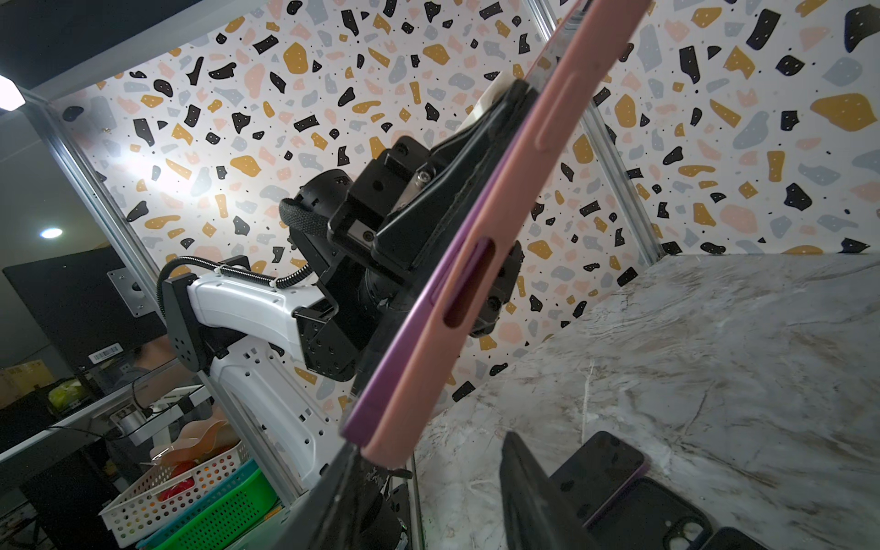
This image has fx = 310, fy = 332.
<question>Which direction of camera yaw, right or left, would bring the bare phone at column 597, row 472 closer to the middle of the image?</question>
<answer>Right.</answer>
<question>If the gripper moved a little to the left in this view, would it get closer to the bare phone?</question>
<answer>No.</answer>
